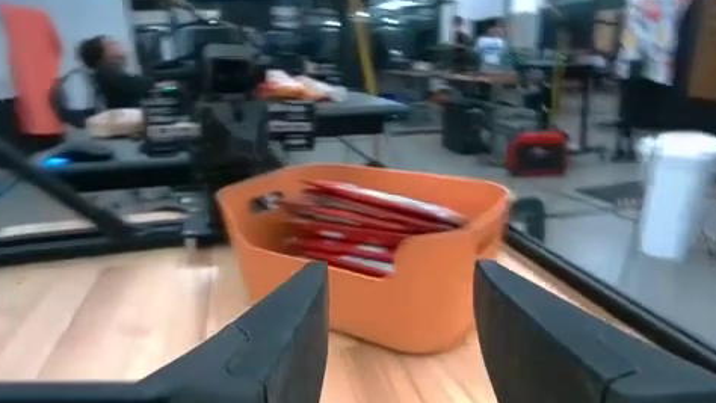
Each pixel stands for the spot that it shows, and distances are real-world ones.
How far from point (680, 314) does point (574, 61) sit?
2.75 metres

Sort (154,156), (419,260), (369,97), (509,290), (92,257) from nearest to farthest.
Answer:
1. (509,290)
2. (419,260)
3. (92,257)
4. (154,156)
5. (369,97)

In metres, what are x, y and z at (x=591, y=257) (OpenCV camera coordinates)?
(1.186, 0.284, 2.471)

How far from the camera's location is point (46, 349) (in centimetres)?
45.5

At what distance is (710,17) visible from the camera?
3.71 meters

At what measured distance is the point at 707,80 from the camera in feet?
12.44

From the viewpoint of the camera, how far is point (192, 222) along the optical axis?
0.71 m

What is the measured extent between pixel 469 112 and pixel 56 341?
4.16 metres

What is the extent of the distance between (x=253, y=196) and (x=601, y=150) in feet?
14.50

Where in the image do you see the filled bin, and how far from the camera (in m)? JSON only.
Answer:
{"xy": [470, 199], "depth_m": 0.501}

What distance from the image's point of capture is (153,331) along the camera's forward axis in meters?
0.48

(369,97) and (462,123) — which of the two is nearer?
(369,97)

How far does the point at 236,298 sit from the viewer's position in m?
0.54

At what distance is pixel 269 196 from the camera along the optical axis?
1.872ft

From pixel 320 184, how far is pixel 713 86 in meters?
4.40

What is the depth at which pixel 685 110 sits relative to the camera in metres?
3.93

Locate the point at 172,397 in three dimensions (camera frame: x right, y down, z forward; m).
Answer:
(-0.013, 0.014, 0.035)

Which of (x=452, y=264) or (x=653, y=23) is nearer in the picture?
(x=452, y=264)
